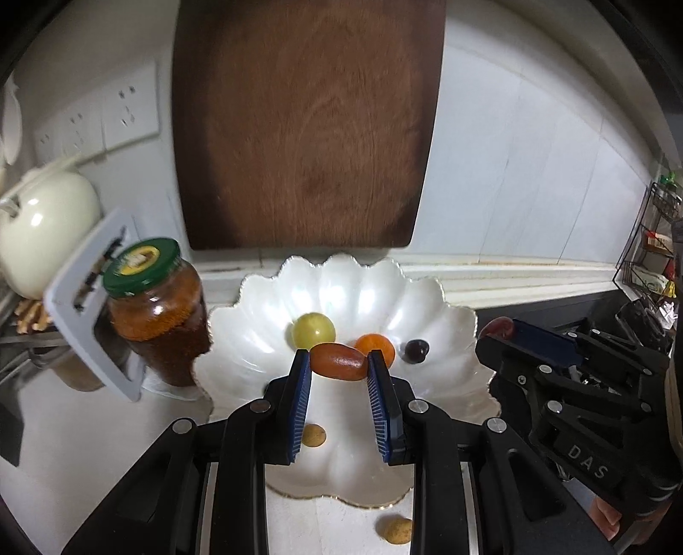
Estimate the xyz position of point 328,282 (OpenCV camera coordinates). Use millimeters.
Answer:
(-12, -10, 334)

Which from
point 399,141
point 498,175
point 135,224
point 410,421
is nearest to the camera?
point 410,421

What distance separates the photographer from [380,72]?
7.17 inches

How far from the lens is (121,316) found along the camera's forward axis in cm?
16.7

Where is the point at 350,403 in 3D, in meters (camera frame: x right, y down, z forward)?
(0.012, 0.114, 0.247)

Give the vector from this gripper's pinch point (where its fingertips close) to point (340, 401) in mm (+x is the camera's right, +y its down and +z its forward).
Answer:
(2, 77, 118)

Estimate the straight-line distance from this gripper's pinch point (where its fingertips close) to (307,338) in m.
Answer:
0.139

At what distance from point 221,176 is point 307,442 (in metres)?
0.265

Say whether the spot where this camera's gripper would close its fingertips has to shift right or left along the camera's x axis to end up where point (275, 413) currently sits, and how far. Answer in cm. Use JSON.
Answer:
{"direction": "left", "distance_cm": 1.9}

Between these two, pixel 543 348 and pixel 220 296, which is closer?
pixel 543 348

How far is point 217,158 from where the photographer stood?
21.7 cm

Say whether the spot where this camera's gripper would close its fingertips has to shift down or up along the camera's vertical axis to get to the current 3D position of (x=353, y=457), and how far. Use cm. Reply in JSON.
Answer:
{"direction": "down", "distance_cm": 11.3}

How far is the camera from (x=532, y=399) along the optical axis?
83mm

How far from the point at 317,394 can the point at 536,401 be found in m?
0.211

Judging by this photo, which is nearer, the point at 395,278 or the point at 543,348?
the point at 543,348

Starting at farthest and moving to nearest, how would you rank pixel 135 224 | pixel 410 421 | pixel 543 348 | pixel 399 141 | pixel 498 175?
pixel 498 175 → pixel 135 224 → pixel 399 141 → pixel 543 348 → pixel 410 421

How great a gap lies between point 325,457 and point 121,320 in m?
0.214

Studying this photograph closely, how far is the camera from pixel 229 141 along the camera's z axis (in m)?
0.209

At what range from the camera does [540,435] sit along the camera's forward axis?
64 mm

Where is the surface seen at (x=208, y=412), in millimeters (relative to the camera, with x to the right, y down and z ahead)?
(-136, 128, 228)

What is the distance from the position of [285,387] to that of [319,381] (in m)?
0.186

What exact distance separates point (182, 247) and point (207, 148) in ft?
0.492

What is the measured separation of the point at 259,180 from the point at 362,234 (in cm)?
12.8

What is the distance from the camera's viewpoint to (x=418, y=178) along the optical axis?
256mm

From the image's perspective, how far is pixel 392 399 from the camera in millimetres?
81

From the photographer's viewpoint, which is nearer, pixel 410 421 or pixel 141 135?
pixel 410 421

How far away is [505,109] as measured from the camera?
22.8 cm
